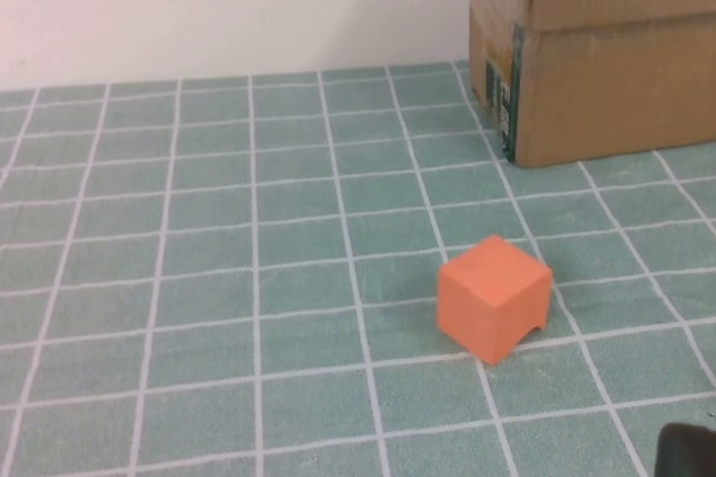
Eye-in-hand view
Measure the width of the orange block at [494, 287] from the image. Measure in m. I'd estimate 0.050 m.
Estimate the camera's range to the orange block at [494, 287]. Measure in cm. I'd estimate 33.4 cm.
